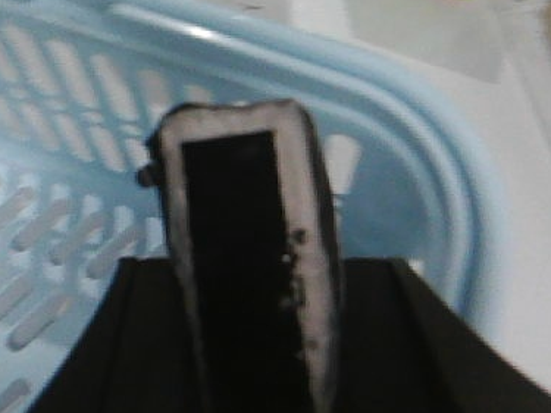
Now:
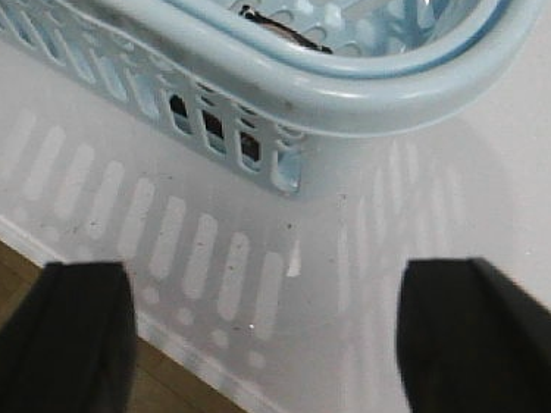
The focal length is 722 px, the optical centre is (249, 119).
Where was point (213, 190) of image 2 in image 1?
out of view
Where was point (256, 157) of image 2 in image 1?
out of view
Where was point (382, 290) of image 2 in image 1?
out of view
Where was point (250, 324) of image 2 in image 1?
out of view
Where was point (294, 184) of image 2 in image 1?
out of view
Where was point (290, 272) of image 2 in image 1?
out of view
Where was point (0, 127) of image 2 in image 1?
out of view
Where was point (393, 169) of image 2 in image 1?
out of view
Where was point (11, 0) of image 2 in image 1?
out of view
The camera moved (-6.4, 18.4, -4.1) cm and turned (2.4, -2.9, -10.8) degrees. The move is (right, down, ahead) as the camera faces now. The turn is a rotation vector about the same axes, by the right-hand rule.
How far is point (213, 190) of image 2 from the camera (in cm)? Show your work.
Same point in image 1: out of view, so can't triangulate
Estimated depth ~ 38.0 cm
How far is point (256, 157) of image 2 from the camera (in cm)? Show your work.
Same point in image 1: out of view, so can't triangulate
Estimated depth ~ 35.3 cm
